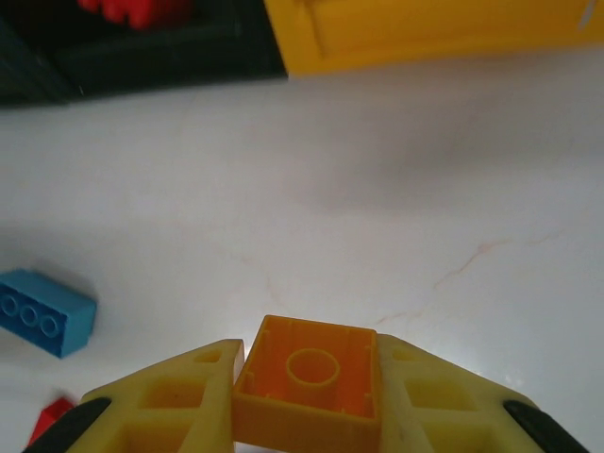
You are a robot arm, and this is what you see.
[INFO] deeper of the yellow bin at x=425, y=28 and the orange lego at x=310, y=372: The yellow bin
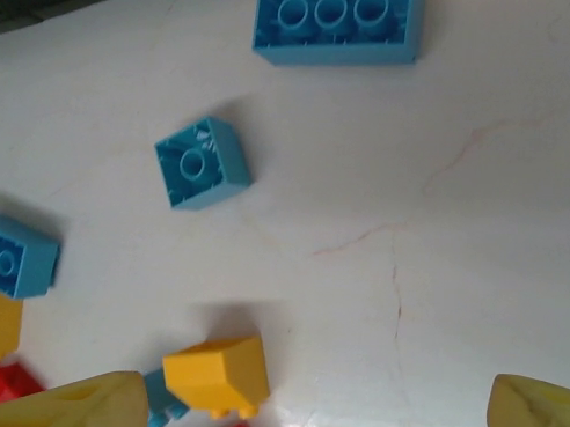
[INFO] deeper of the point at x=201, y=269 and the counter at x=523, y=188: The point at x=201, y=269
